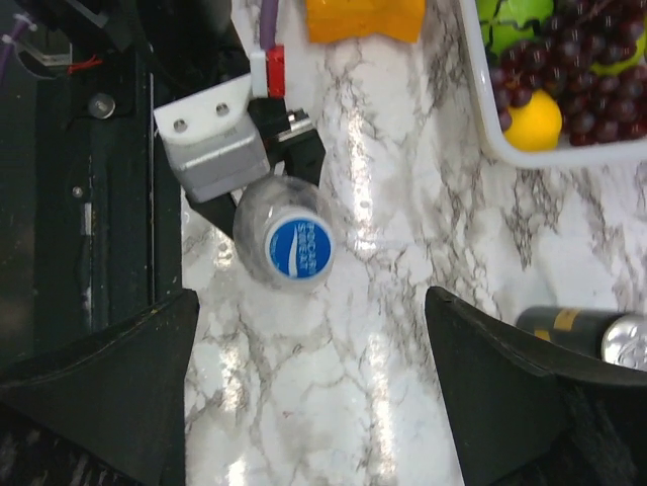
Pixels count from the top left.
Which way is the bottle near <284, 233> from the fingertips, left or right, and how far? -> Left 1.0 cm.
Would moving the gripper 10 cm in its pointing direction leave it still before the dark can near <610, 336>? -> No.
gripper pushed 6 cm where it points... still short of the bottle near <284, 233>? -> No.
